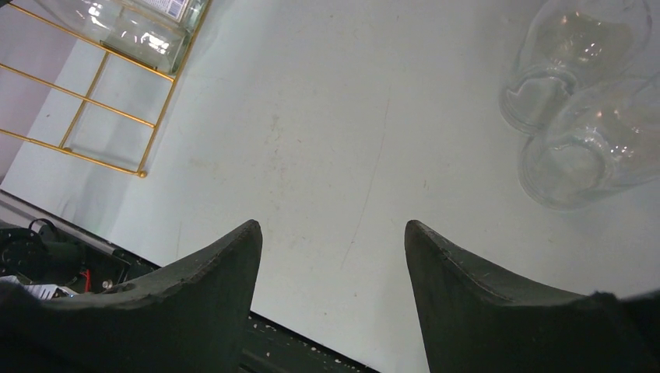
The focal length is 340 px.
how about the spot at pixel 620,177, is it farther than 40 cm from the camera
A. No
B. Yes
A
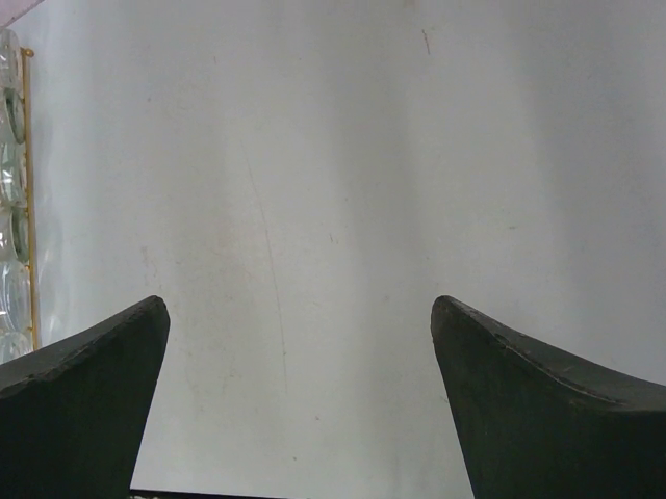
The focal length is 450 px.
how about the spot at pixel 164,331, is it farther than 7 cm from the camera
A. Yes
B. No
A
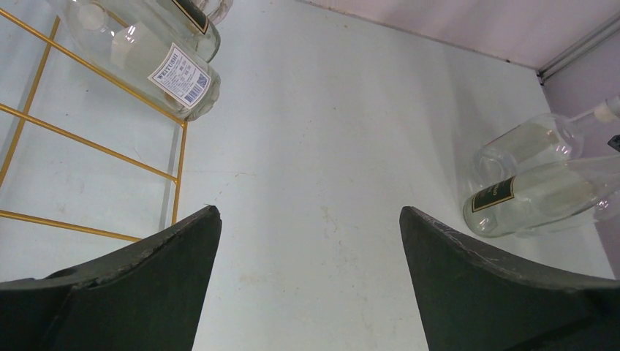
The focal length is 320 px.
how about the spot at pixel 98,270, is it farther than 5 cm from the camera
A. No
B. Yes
B
